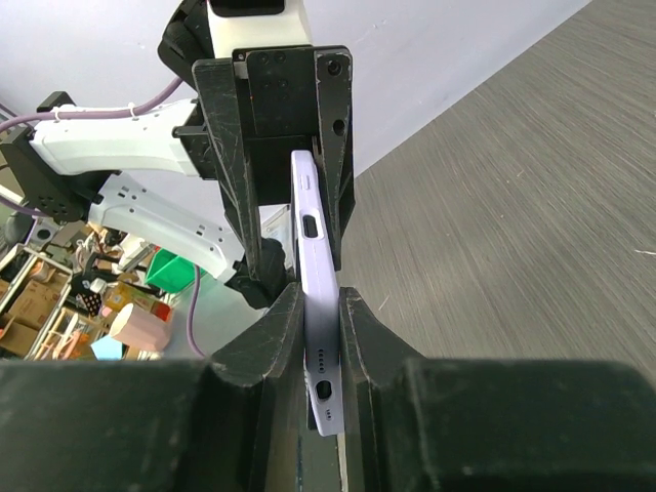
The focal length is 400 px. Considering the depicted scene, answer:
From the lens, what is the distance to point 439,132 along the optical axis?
2.236 ft

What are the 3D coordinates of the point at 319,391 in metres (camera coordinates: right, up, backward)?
(-0.003, -0.049, -0.135)

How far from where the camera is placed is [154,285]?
3.675 ft

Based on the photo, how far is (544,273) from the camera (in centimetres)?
41.7

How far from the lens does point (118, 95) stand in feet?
2.344

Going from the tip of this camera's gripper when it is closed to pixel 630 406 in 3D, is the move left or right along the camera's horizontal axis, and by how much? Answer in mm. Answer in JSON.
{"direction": "right", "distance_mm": 27}

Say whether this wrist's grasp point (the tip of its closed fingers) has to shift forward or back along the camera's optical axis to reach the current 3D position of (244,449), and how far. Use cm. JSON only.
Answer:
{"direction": "back", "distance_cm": 9.5}

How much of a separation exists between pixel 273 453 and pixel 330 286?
2.84 inches

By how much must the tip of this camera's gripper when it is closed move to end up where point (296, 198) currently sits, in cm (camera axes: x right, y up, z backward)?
(-1.2, 3.9, -2.6)

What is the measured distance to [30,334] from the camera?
3368 mm

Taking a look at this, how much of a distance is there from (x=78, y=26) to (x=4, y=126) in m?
0.327

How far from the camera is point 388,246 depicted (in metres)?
0.606

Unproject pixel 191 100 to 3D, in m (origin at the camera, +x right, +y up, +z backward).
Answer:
(-0.135, 0.142, -0.391)

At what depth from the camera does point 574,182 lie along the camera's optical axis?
0.452 meters

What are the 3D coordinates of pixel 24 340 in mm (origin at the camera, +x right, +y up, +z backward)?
(-2547, -793, -3310)

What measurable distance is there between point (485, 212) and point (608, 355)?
0.744ft

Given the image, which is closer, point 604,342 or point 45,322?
point 604,342

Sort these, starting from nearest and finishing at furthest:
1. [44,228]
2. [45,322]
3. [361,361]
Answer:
1. [361,361]
2. [44,228]
3. [45,322]

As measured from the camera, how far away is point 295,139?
254 millimetres

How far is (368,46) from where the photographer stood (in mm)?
688

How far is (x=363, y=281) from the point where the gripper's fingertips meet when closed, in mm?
456

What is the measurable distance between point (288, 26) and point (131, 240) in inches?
54.77

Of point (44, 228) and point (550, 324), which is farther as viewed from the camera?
point (44, 228)

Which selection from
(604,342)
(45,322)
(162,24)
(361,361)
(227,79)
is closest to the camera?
(361,361)

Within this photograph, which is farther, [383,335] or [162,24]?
[162,24]

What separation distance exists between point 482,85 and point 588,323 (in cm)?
46.3

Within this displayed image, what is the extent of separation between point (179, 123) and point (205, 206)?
0.526m
